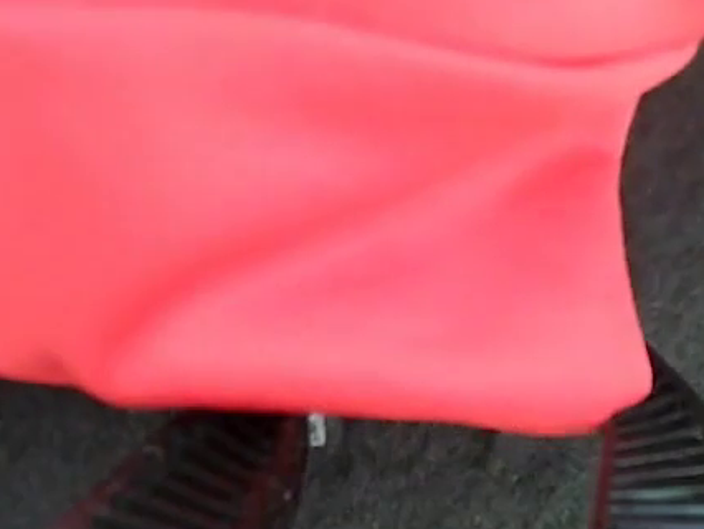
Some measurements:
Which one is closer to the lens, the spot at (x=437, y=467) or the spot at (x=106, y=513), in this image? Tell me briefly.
the spot at (x=106, y=513)
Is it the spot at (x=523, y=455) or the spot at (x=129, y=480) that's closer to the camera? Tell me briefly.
The spot at (x=129, y=480) is nearer the lens.
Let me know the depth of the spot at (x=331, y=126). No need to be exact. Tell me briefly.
The spot at (x=331, y=126) sits about 111mm away.
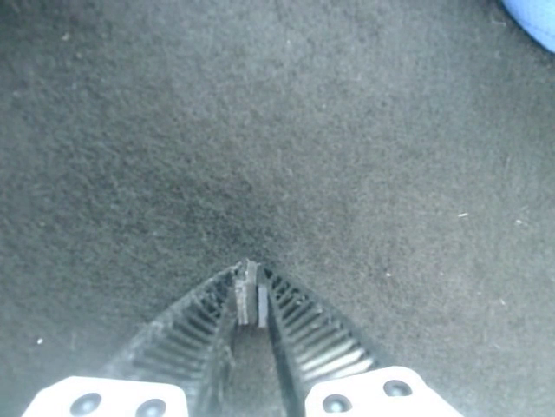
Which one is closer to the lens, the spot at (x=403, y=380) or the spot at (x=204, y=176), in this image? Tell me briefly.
the spot at (x=403, y=380)
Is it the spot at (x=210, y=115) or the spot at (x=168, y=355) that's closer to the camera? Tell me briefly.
The spot at (x=168, y=355) is nearer the lens.
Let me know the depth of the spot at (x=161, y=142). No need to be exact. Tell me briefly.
The spot at (x=161, y=142) sits about 137mm away.
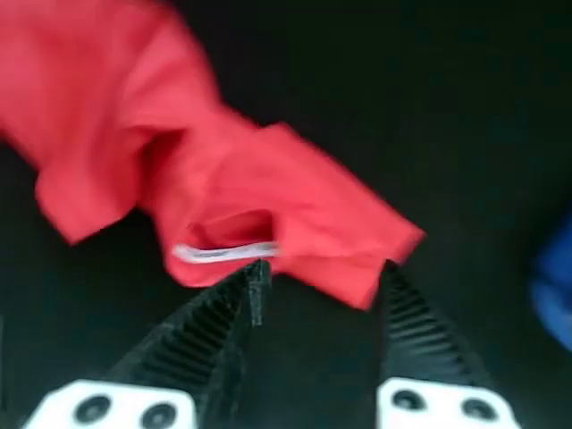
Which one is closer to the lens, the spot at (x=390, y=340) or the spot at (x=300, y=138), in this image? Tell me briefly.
the spot at (x=390, y=340)
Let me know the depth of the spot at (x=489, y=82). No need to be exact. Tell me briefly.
The spot at (x=489, y=82) sits about 246mm away.
